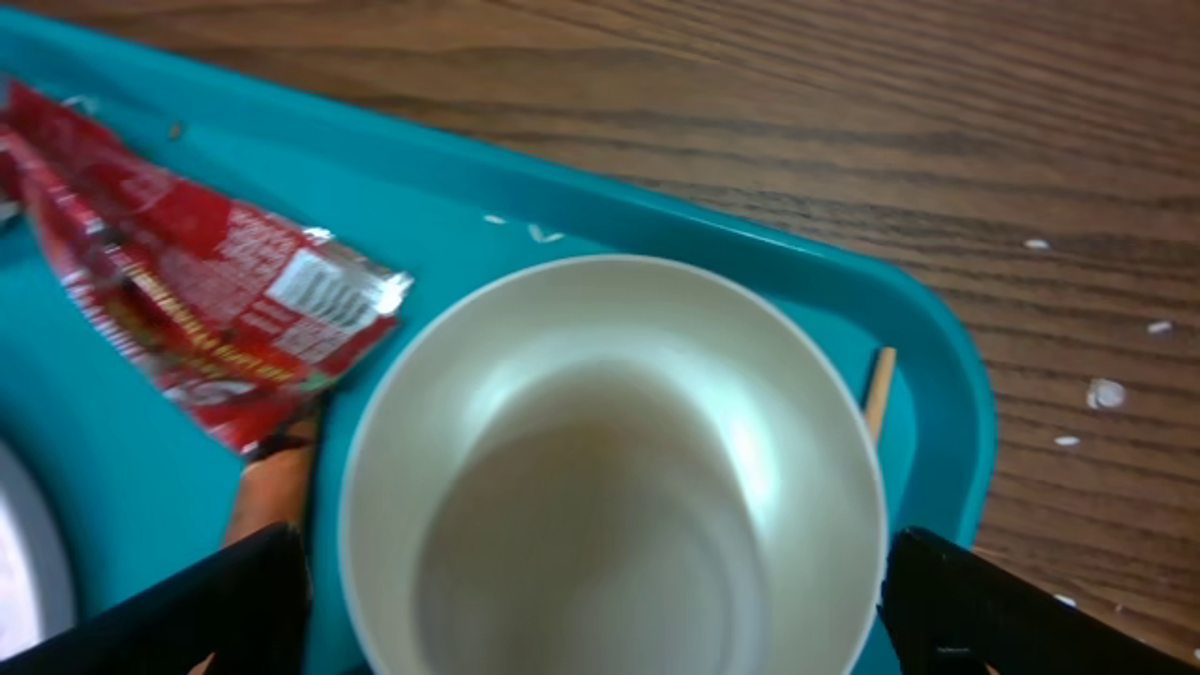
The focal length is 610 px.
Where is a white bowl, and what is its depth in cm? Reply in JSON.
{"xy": [614, 522], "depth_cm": 16.7}
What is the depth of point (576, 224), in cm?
17.9
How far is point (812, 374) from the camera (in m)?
0.135
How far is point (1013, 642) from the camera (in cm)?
6.7
